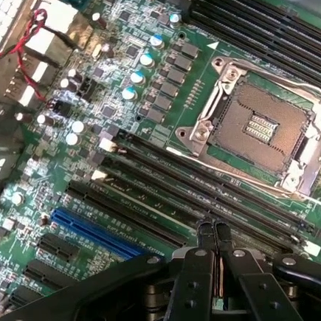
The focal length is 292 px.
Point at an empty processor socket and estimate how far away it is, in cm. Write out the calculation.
Pixel: (263, 125)
Opposite edges: (223, 109), (298, 146)
Span in pixels = sqrt((298 - 223)^2 + (146 - 109)^2) = 84 px
Real span ≈ 5.9 cm
Distance from the camera = focal length * real span / span in pixels = 292 * 5.9 / 84 = 20.5 cm
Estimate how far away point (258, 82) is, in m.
0.20
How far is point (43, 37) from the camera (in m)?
0.18
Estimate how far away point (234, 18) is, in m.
0.20
